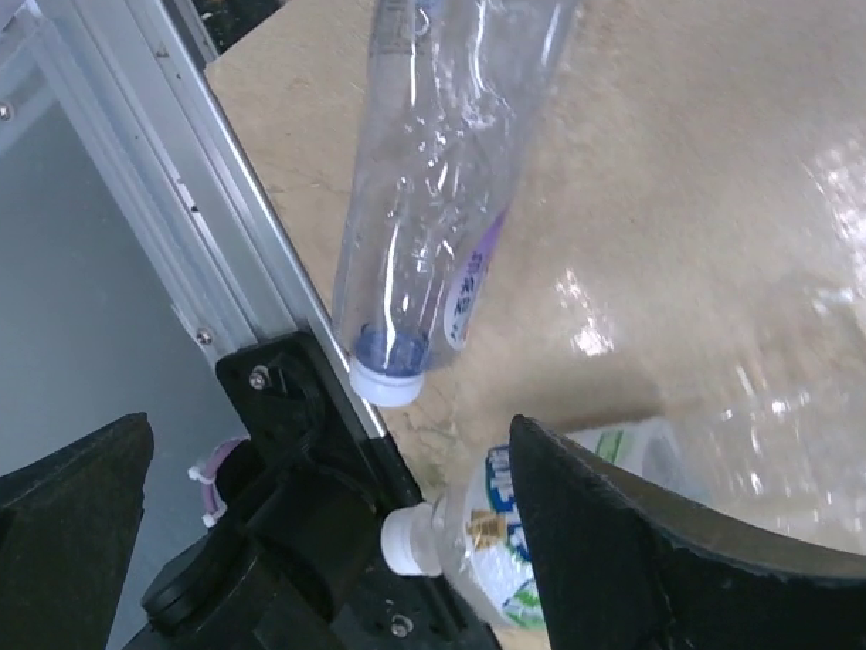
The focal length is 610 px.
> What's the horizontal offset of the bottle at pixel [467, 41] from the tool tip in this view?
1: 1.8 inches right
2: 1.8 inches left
1
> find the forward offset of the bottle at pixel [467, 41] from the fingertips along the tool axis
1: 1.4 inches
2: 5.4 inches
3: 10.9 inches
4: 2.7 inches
2
